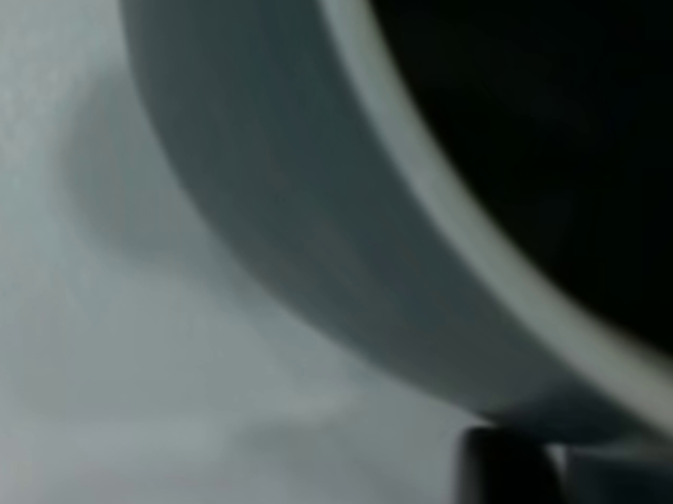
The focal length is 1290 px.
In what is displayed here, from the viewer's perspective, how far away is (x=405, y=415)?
0.177 meters

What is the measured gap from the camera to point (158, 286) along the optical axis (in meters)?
0.167

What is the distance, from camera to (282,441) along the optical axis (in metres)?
0.174

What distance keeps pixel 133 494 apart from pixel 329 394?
0.029 metres

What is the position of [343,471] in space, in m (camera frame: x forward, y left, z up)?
(0.176, -0.001, -0.029)

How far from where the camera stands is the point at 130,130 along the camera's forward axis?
6.46 inches

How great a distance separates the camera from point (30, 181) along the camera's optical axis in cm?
16.2

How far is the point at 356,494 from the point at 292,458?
0.010 m

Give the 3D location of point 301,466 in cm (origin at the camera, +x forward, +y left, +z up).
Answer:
(17.5, 0.5, -2.9)

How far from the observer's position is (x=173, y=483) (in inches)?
6.74

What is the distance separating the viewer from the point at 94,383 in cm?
16.7

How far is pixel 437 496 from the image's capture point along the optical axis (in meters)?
0.180

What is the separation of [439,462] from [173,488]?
36mm

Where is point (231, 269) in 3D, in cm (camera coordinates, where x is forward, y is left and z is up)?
(16.9, 1.4, -0.2)

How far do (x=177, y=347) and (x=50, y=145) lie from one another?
3.1 cm

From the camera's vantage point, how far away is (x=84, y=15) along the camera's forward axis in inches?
6.32

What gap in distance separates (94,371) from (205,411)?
1.6cm
